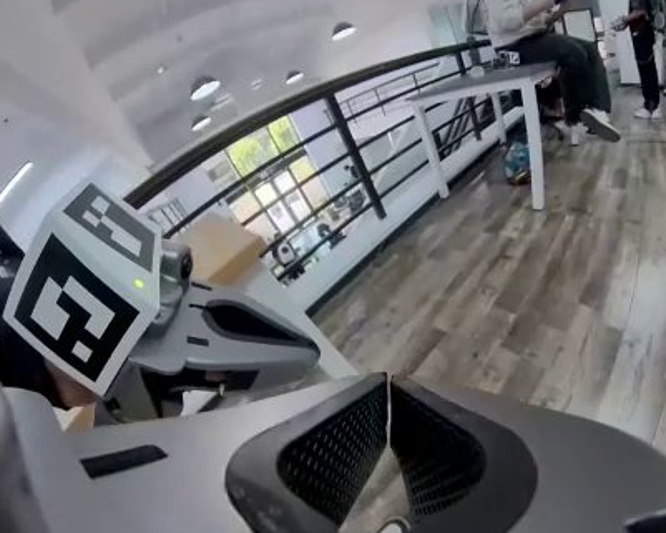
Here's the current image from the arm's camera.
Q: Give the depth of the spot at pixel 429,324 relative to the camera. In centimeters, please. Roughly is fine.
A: 97
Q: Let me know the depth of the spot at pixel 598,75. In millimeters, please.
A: 683
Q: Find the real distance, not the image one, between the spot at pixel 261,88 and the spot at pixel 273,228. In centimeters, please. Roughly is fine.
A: 542
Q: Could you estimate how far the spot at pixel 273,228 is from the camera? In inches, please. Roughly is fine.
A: 53
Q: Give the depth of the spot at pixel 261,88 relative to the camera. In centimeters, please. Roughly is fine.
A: 499
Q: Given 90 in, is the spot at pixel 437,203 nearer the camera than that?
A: Yes
